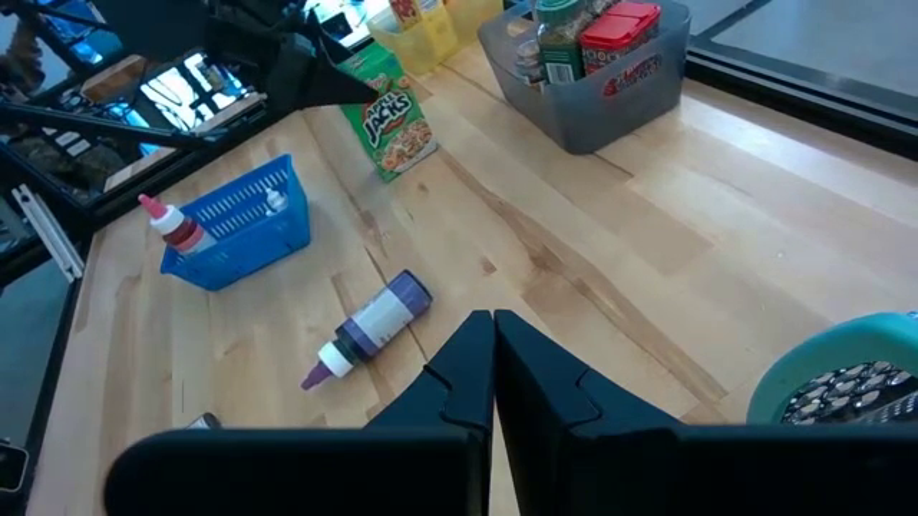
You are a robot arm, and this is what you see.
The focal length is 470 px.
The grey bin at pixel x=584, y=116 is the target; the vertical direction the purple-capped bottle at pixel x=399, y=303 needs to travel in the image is up.
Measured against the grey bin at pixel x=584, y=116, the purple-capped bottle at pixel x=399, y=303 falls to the left in the image.
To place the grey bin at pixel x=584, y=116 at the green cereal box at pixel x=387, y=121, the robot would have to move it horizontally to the left in the image.
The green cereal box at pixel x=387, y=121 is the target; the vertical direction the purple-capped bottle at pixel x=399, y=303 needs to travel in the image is up.
